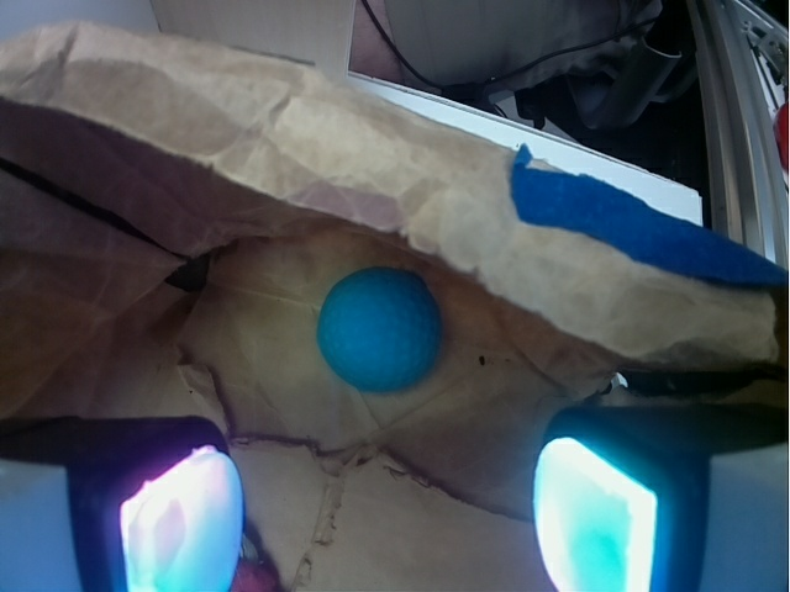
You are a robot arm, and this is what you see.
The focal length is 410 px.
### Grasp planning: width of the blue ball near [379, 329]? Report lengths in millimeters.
39mm.

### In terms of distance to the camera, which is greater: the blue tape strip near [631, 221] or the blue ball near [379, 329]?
The blue ball.

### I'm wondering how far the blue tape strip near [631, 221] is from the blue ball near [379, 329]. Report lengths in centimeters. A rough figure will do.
8cm.

